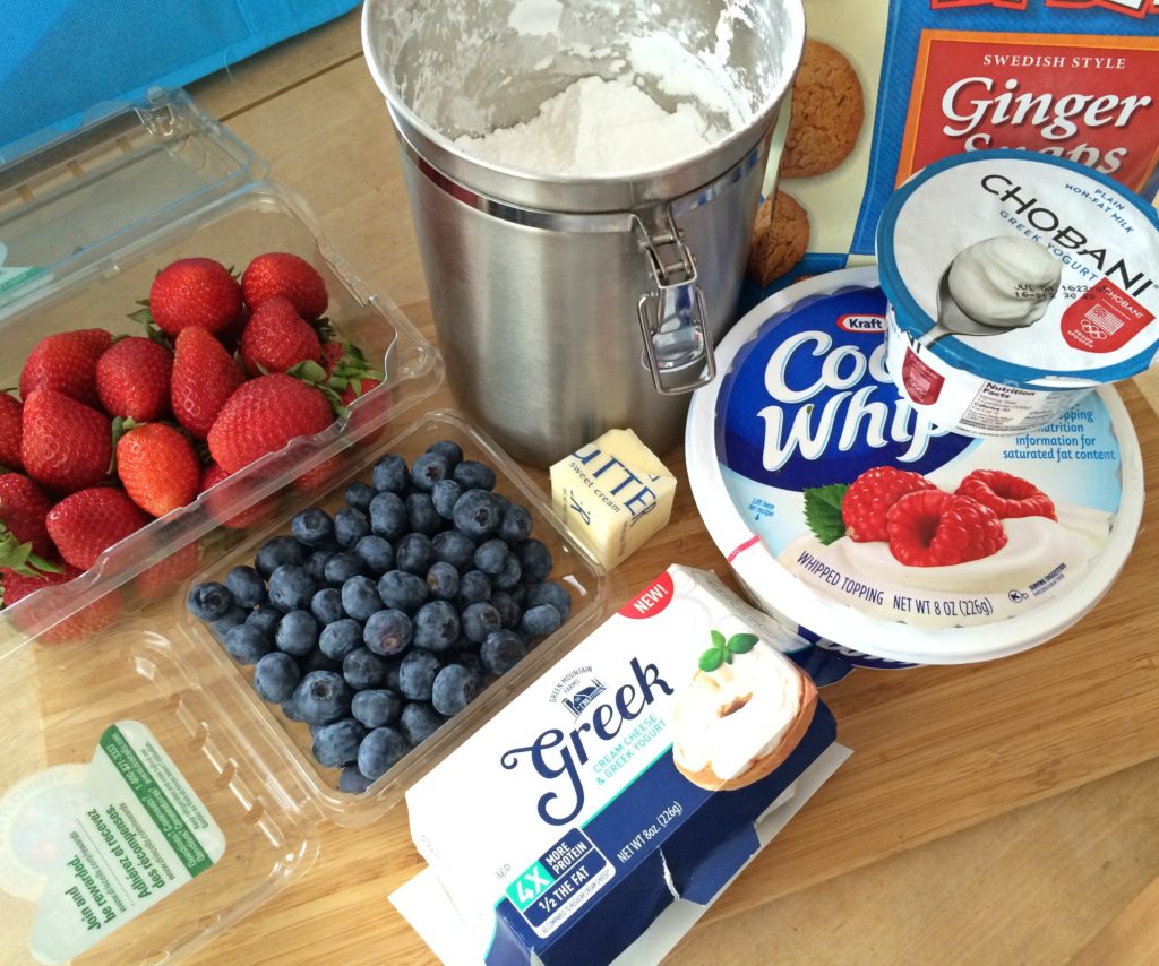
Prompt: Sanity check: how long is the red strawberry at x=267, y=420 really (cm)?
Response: 4 centimeters

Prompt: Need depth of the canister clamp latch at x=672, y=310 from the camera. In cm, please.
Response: 51 centimeters

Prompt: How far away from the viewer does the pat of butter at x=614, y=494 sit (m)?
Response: 0.55 meters

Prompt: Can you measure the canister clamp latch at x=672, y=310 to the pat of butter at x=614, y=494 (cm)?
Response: 8 centimeters

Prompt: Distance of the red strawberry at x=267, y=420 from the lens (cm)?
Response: 55 centimeters

